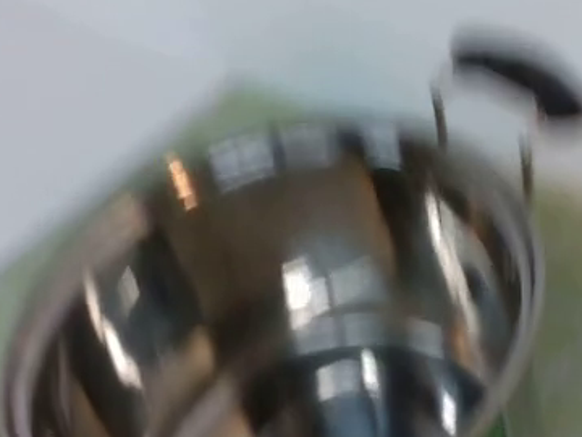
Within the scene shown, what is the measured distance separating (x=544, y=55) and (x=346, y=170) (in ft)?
0.516

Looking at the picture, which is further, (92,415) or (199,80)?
(199,80)

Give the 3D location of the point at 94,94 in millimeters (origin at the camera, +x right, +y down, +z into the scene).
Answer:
(-175, -110, 913)

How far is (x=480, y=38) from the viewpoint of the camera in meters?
0.614

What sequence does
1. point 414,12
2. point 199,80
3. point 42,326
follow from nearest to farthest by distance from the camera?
point 42,326 < point 414,12 < point 199,80

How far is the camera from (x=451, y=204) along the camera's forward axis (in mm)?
482

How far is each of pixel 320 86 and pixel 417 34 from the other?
129 millimetres

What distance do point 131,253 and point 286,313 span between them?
99 mm

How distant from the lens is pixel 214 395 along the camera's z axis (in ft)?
1.780

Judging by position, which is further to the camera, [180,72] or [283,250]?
[180,72]

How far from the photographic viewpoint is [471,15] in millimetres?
608

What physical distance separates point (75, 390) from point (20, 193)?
38.7 cm

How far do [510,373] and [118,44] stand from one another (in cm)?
67.8

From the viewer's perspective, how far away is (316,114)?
794 millimetres

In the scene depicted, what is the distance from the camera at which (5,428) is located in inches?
16.14

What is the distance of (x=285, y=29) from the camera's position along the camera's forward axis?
0.754 metres

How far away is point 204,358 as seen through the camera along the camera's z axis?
0.539 m

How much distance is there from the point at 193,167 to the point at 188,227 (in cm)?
3.1

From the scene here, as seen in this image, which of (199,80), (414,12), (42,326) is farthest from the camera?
(199,80)

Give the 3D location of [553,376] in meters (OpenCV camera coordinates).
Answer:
(0.145, 0.087, 0.528)

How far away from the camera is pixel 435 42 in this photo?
64.6 centimetres

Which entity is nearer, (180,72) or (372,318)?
(372,318)

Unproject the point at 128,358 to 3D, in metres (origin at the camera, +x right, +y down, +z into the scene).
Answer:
(-0.083, 0.072, 0.505)
